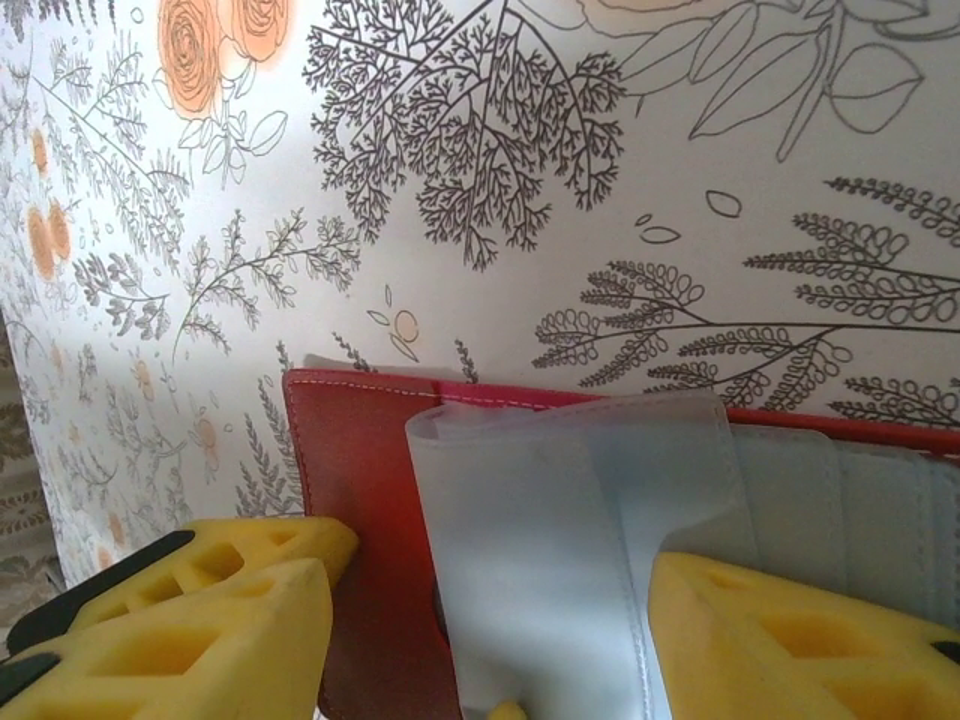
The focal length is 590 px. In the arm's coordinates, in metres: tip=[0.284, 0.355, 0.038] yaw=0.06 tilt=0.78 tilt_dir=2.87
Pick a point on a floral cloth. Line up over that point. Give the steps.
Floral cloth: at (597, 195)
Spot straight below the gripper: (542, 550)
Gap right in the image: about 0.004 m
Gap up in the image: about 0.060 m
Image right, in the arm's axes = (cos(yaw), sin(yaw)) = (cos(0.06), sin(0.06)) = (0.998, 0.060)
Image up, in the arm's axes = (-sin(yaw), cos(yaw)) = (-0.060, 0.998)
Move = gap right * image right + gap up * image up = 0.004 * (0.998, 0.060) + 0.060 * (-0.060, 0.998) = (0.000, 0.060) m
Goal = tip + move = (0.284, 0.355) + (0.000, 0.060) = (0.284, 0.415) m
Length of the move = sqrt(0.000^2 + 0.060^2) = 0.060 m
Lined up before the move (within 0.02 m)? 0.060 >= 0.02, so no
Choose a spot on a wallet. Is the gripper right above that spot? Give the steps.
Wallet: at (387, 660)
Spot straight below the gripper: (542, 550)
Gap right in the image: about -0.058 m
Gap up in the image: about -0.058 m
Image right, in the arm's axes = (cos(yaw), sin(yaw)) = (cos(0.06), sin(0.06)) = (0.998, 0.060)
Image up, in the arm's axes = (-sin(yaw), cos(yaw)) = (-0.060, 0.998)
Move = gap right * image right + gap up * image up = -0.058 * (0.998, 0.060) + (-0.058) * (-0.060, 0.998) = (-0.054, -0.061) m
Goal = tip + move = (0.284, 0.355) + (-0.054, -0.061) = (0.230, 0.294) m
Length of the move = sqrt((-0.054)^2 + (-0.061)^2) = 0.081 m
Lined up (within 0.02 m)? 0.081 >= 0.02, so no
